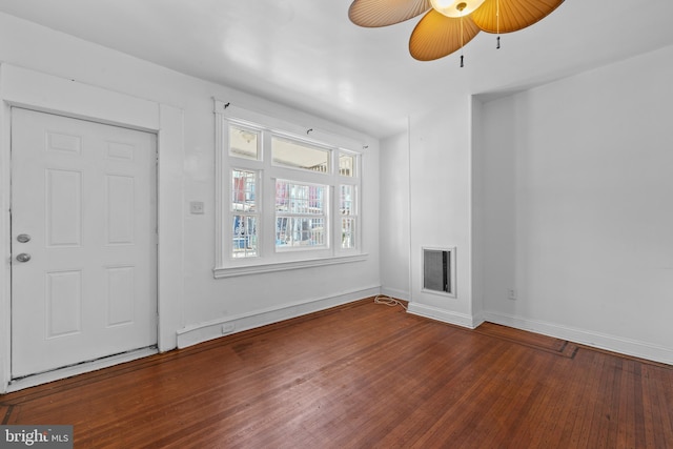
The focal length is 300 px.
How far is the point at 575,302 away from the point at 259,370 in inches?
128

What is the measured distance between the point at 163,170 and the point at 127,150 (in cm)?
33

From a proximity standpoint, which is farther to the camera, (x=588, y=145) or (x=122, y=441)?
(x=588, y=145)

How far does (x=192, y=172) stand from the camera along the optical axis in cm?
304

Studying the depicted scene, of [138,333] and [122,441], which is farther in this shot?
[138,333]

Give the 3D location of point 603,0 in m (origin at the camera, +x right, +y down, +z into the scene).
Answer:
(1.82, -1.53, 2.03)

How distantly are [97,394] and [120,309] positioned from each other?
741mm

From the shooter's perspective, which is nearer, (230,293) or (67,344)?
(67,344)

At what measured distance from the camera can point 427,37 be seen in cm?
166

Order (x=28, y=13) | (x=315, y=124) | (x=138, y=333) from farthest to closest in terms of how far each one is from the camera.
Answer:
(x=315, y=124) → (x=138, y=333) → (x=28, y=13)

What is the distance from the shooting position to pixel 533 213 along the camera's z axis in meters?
3.41

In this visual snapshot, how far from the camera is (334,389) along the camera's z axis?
87.5 inches

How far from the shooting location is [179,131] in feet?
9.65

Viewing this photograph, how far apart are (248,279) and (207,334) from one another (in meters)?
0.71

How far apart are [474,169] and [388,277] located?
2.27 metres

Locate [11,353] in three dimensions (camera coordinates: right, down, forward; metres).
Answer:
(-2.43, 0.96, 2.21)

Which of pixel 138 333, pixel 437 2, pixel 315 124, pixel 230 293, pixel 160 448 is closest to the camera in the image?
pixel 437 2

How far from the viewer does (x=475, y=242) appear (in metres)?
3.63

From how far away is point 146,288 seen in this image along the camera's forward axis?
283cm

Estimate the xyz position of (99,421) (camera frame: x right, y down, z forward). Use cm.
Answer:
(-148, 123, 186)

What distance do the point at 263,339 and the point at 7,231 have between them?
7.39ft

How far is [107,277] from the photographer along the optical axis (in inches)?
103

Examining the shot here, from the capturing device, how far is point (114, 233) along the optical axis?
265cm
